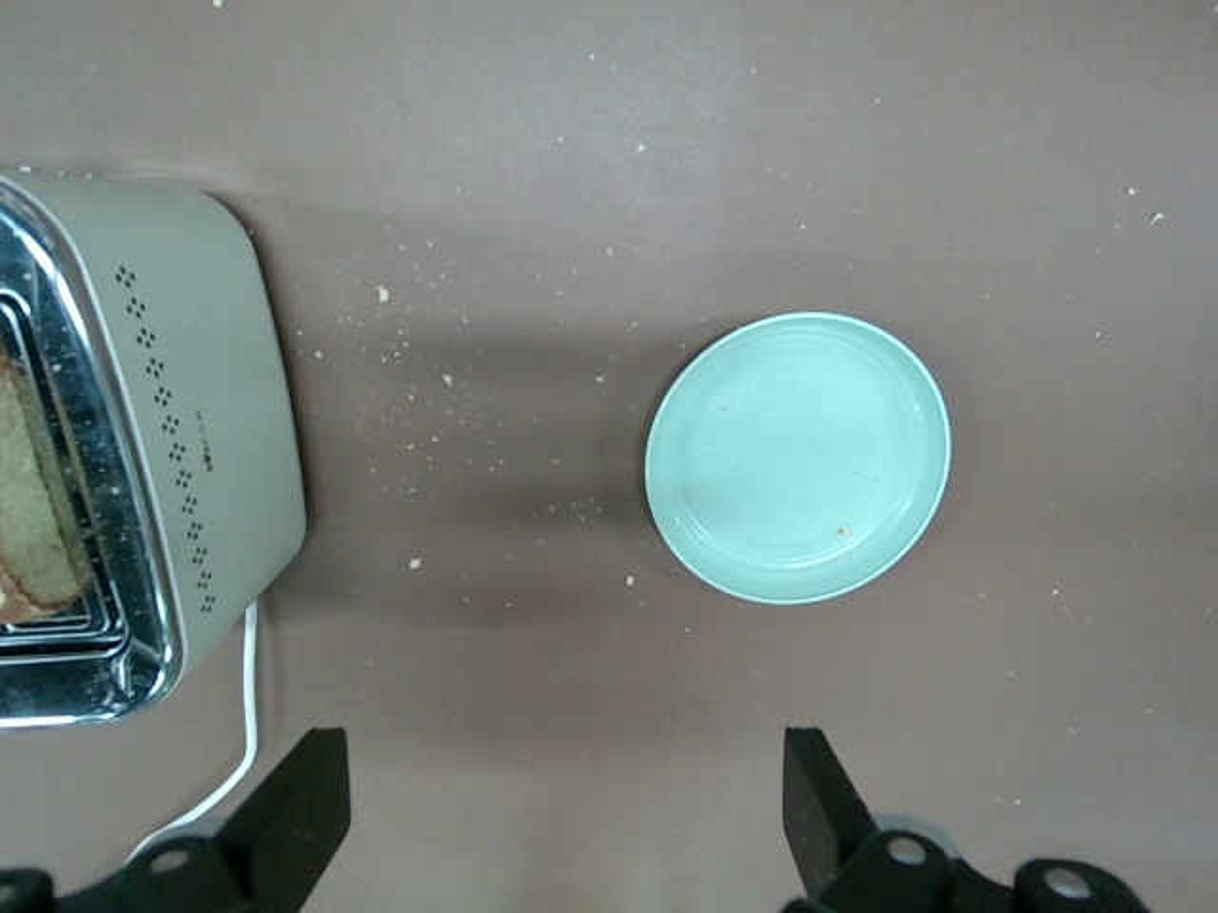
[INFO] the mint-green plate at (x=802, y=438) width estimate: 200 millimeters
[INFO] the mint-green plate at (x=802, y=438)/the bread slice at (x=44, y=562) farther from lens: the mint-green plate
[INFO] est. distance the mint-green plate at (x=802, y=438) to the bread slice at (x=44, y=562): 409 millimeters
